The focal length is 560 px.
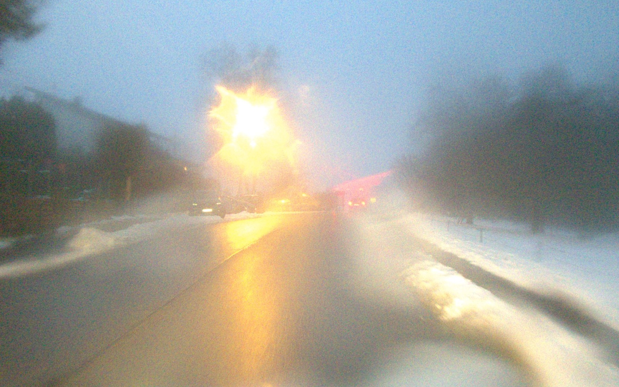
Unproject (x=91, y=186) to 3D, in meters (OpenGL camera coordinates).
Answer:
(-8.67, 0.26, -22.41)

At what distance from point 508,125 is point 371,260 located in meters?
24.0

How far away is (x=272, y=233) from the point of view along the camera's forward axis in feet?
64.7

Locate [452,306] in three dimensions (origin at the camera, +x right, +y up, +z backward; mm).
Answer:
(1752, -1319, -6973)

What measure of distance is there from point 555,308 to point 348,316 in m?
2.47

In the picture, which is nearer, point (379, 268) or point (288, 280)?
point (288, 280)

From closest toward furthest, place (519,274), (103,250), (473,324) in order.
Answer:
(473,324), (519,274), (103,250)

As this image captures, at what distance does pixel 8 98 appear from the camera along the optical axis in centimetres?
2471

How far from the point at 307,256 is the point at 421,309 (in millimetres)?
5806

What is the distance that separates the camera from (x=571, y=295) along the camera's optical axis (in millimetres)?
7296

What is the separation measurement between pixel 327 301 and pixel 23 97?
23.0m

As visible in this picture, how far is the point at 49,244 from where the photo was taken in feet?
45.5

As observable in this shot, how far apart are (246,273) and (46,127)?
18330 millimetres

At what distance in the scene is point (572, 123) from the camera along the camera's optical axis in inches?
995

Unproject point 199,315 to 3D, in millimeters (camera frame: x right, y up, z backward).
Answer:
(-1354, -1428, -6950)

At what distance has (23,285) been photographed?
8724 mm

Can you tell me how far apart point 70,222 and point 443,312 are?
15.4 metres

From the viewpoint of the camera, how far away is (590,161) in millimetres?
25742

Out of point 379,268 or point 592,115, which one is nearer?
point 379,268

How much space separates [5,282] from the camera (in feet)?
29.2

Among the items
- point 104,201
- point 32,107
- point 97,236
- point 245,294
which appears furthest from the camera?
point 32,107

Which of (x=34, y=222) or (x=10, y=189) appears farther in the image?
(x=34, y=222)

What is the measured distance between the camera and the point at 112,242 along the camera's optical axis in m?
14.5
